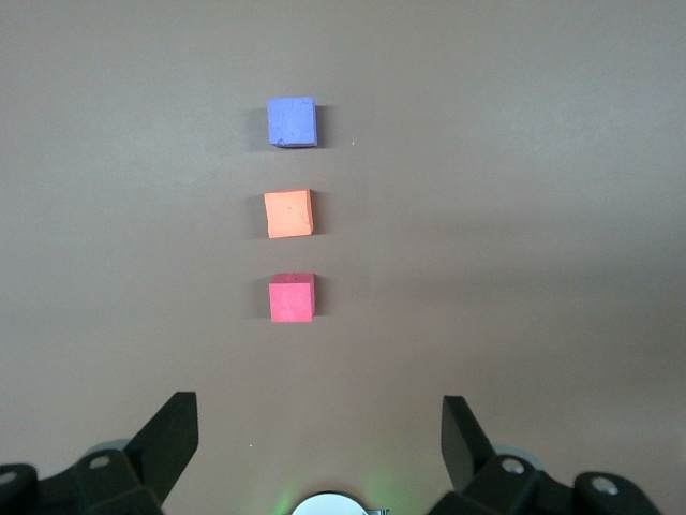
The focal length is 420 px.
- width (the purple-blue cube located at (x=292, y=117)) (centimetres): 6
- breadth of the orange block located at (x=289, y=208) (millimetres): 62
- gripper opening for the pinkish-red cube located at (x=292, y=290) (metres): 0.06
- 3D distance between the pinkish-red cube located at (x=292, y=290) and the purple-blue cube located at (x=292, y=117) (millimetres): 238
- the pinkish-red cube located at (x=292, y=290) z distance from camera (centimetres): 60
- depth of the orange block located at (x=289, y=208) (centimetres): 57
